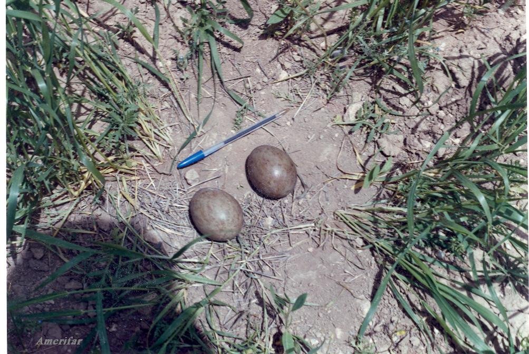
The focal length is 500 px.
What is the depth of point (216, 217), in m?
0.565
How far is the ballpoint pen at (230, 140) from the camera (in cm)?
60.9
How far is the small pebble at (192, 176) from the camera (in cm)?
60.8
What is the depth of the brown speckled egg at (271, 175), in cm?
57.6
